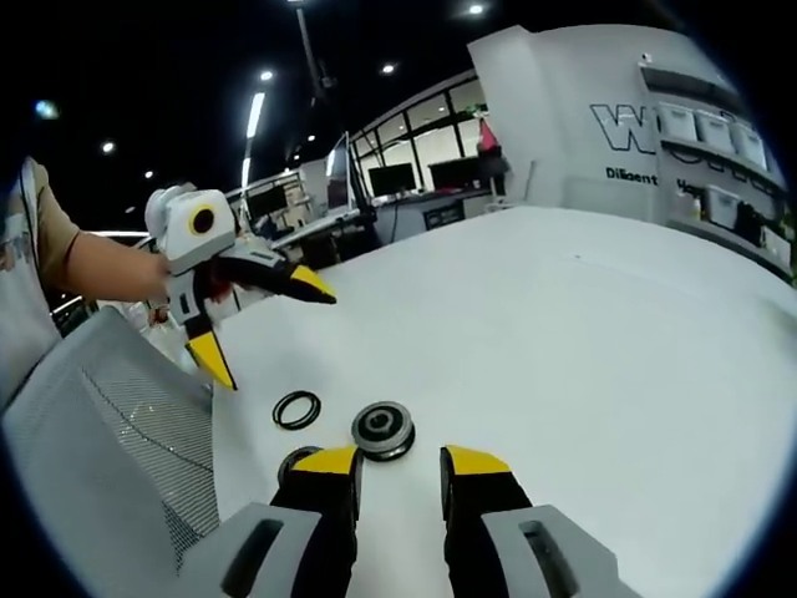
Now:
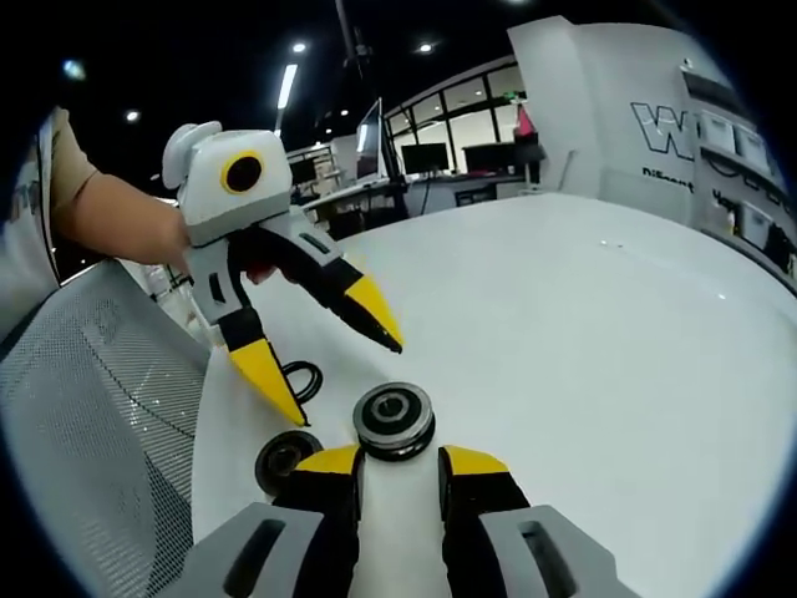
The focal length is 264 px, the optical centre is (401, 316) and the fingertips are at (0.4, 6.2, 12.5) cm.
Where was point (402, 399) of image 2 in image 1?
[388, 414]
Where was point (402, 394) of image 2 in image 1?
[388, 410]
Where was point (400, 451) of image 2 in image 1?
[389, 453]
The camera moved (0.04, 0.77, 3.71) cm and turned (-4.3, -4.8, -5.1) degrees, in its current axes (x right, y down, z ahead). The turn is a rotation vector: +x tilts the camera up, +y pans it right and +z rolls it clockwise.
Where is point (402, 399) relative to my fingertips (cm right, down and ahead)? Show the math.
Same point in image 1: (388, 414)
Lens distortion: small
Without the rotation = (388, 414) rotated by (4.3, 4.8, 5.1) degrees = (403, 391)
Disparity in y = 391 - 399 = -8 px, too small to triangulate
Depth by eye ≈ 13.4 cm
Right of the camera ≈ 0.1 cm
Down from the camera ≈ 4.4 cm
From the fingertips = (right, down, depth) - fingertips = (0.1, 4.4, 13.4) - (0.4, 6.2, 12.5) = (-0.3, -1.8, 0.9) cm
Between the fingers? no
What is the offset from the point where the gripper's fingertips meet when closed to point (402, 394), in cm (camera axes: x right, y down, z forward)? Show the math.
Same point in image 1: (388, 410)
Lens distortion: small
Without the rotation = (388, 410) rotated by (4.3, 4.8, 5.1) degrees = (403, 388)
Disparity in y = 388 - 394 = -6 px, too small to triangulate
Depth by eye ≈ 13.7 cm
Right of the camera ≈ 0.1 cm
Down from the camera ≈ 4.2 cm
From the fingertips = (right, down, depth) - fingertips = (0.1, 4.2, 13.7) - (0.4, 6.2, 12.5) = (-0.3, -2.0, 1.2) cm
Between the fingers? no
